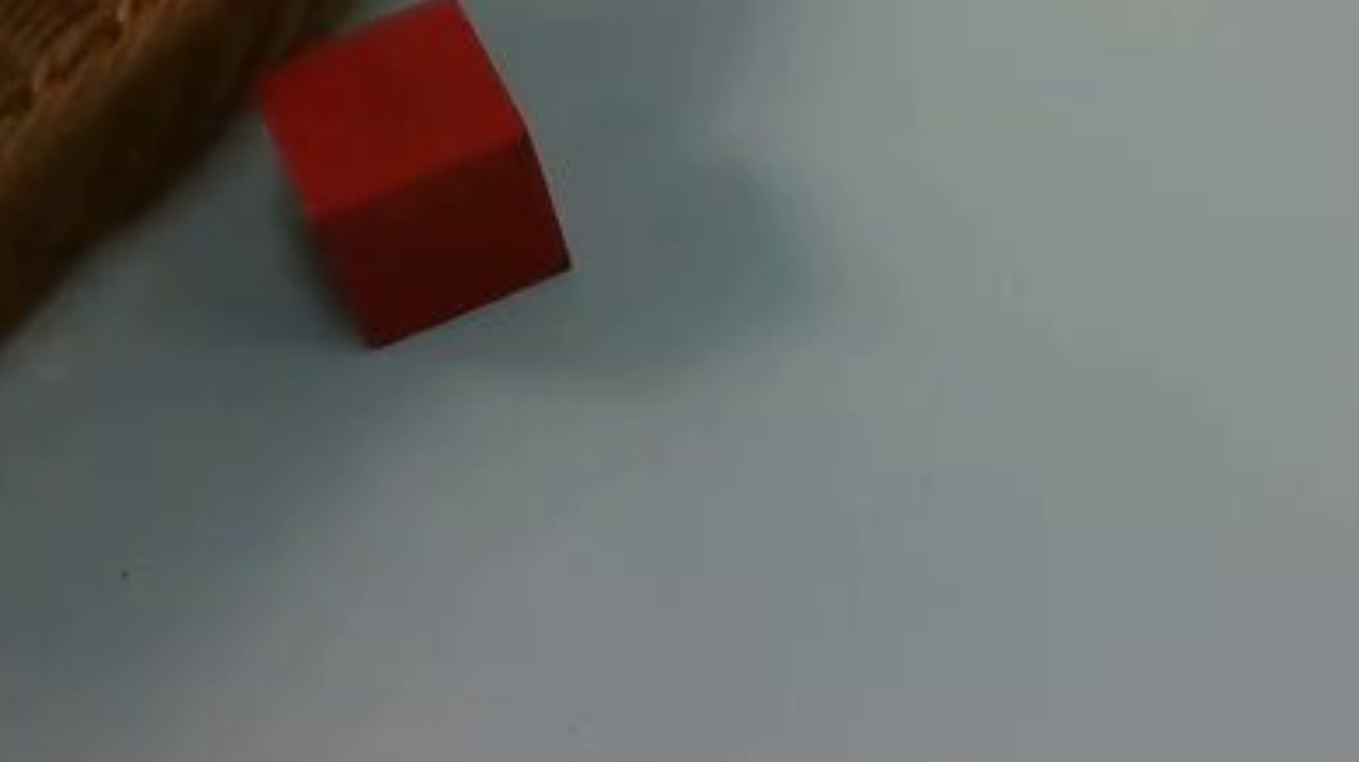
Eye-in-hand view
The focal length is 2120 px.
the cube at (417,162) width, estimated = 4.8 cm.
